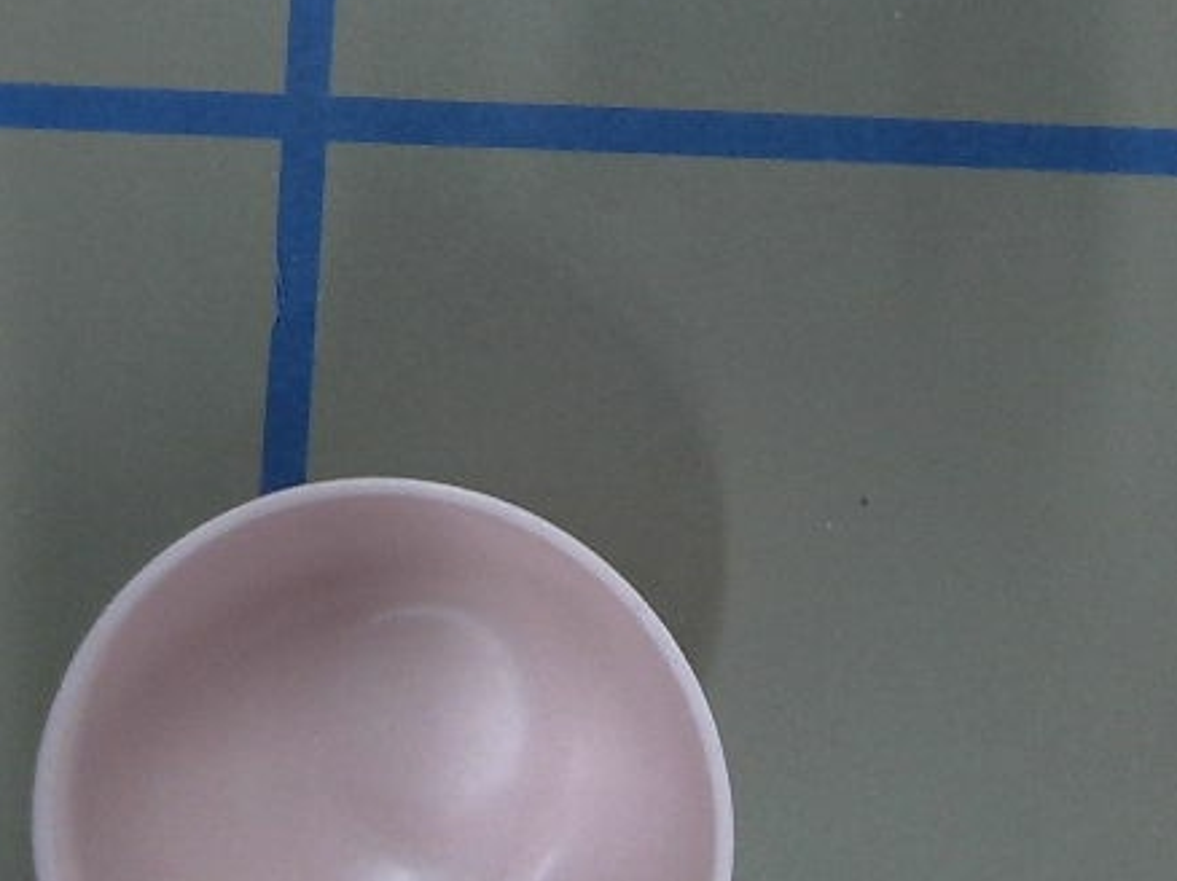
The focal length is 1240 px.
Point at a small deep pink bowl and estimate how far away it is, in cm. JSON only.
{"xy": [374, 715], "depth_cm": 27.3}
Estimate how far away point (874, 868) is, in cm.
27.2
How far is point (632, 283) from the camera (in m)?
0.276
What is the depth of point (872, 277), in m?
0.273
